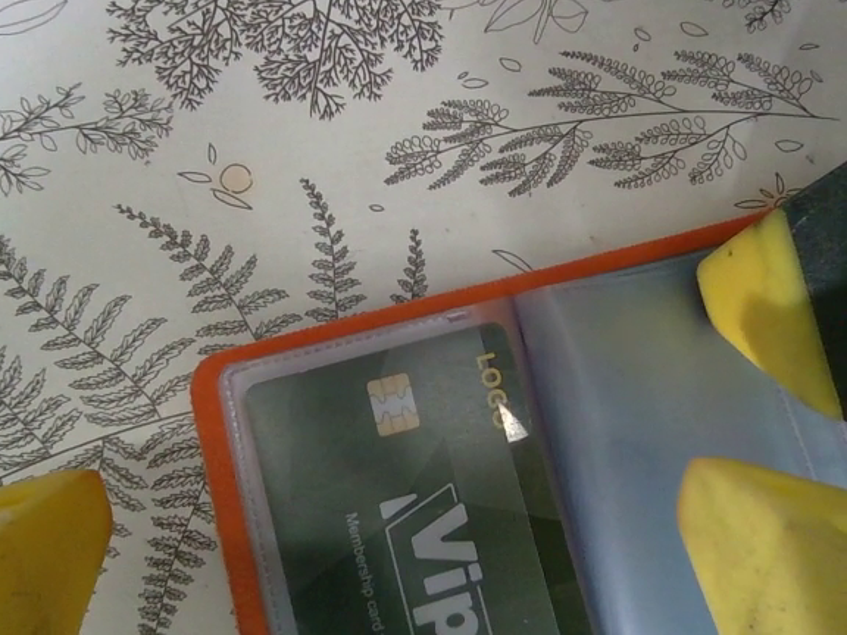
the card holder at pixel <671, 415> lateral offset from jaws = Right: 5.9 cm.
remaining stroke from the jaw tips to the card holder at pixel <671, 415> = 2.7 cm.
